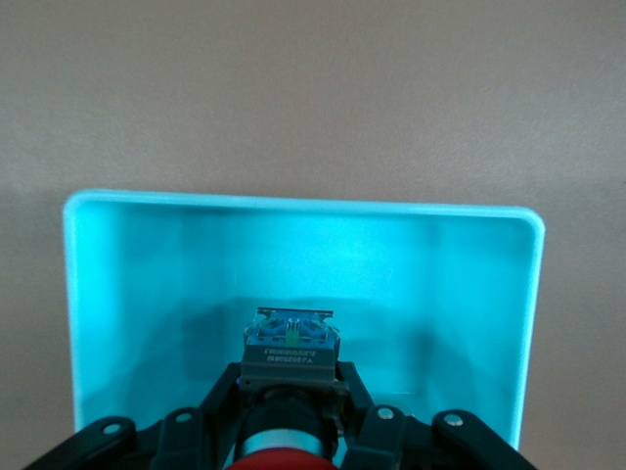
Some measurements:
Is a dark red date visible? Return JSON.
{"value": false}
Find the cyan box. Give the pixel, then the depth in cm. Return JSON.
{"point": [147, 294], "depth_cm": 16}
